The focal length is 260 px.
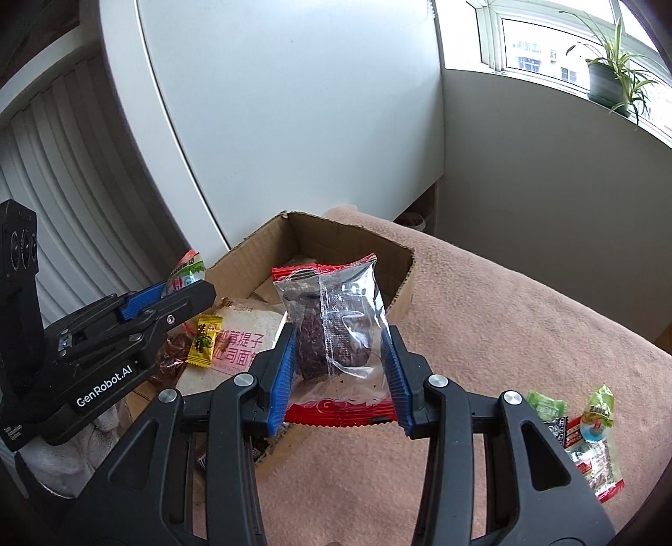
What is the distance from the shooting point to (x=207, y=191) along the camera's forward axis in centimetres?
24.8

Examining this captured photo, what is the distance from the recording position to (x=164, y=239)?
335 millimetres

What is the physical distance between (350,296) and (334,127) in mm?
317

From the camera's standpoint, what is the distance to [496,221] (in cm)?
64.4

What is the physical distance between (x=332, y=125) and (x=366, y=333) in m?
0.33

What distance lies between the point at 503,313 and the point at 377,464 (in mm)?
177

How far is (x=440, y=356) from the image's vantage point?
199 millimetres

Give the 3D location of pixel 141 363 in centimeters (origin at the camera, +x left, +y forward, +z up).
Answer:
(8.1, 7.9, -4.1)

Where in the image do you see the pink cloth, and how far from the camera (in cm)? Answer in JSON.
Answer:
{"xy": [483, 319], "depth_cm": 21.3}

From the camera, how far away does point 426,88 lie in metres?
0.47

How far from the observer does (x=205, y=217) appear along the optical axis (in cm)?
25.1

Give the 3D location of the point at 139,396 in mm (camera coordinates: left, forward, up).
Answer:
(190, 169, -126)

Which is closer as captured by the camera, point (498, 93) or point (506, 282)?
point (506, 282)

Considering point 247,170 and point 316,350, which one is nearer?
point 316,350

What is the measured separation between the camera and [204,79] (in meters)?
0.18

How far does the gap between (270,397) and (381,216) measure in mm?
495

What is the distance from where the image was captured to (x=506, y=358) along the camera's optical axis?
180 mm

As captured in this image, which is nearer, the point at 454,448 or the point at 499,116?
the point at 454,448
